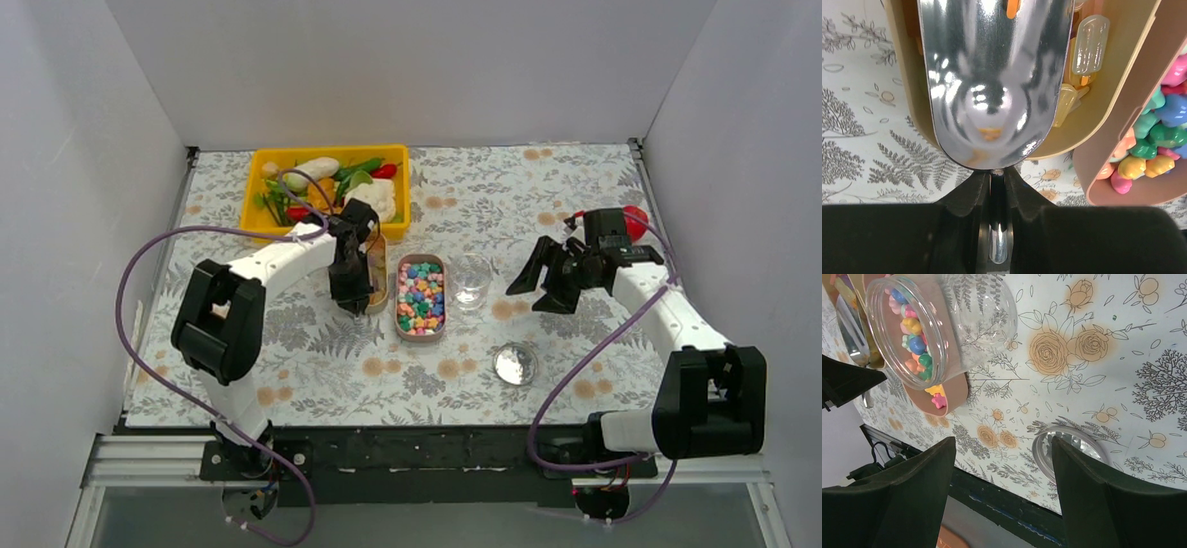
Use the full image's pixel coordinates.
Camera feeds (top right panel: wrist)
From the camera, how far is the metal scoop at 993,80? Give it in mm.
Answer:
90 mm
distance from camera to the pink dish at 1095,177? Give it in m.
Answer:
0.157 m
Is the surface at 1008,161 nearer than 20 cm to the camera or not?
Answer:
yes
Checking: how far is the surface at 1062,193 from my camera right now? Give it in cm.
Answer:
25.0 cm
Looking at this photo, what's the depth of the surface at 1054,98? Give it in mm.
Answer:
100 mm
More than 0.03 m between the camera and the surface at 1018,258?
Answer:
yes
